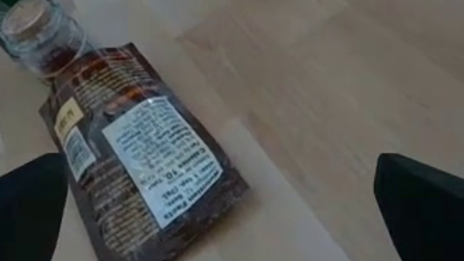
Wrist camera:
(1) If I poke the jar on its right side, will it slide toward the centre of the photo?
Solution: No.
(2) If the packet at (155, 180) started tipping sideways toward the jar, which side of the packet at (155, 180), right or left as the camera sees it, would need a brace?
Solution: Left.
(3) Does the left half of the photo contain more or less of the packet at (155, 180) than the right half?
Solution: More.
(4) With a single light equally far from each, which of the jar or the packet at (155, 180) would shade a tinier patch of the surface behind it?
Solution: The jar.
